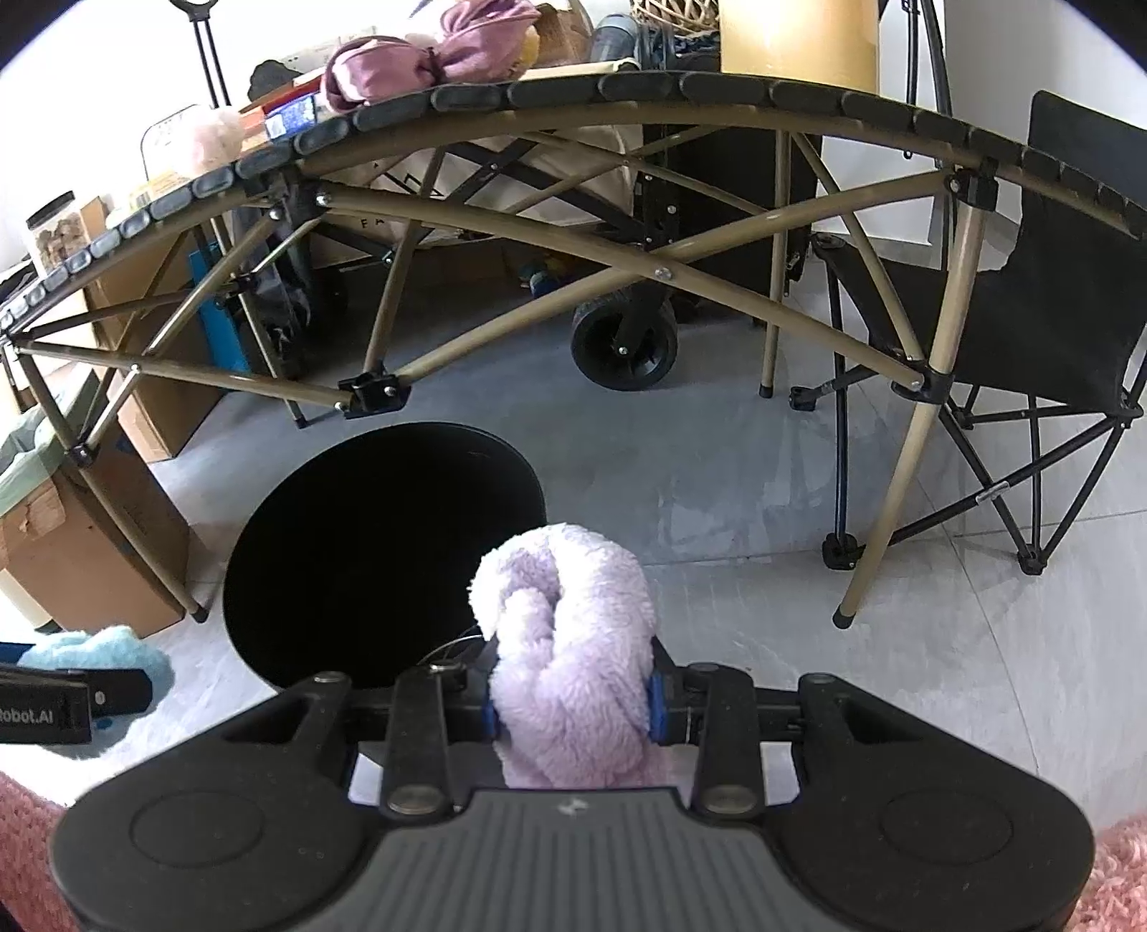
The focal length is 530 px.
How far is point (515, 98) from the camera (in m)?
0.144
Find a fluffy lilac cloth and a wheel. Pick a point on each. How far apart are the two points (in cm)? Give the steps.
Fluffy lilac cloth: pixel (567, 606), depth ~ 12.4 cm
Wheel: pixel (639, 370), depth ~ 81.9 cm
Gap across the image ~ 27.3 cm
Depth gap = 81.9 - 12.4 = 69.5 cm
Straight-line distance = sqrt(gap across the image**2 + depth gap**2) = sqrt(27.3**2 + 69.5**2) = 74.7 cm
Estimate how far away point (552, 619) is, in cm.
12.6
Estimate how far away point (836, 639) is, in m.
0.520
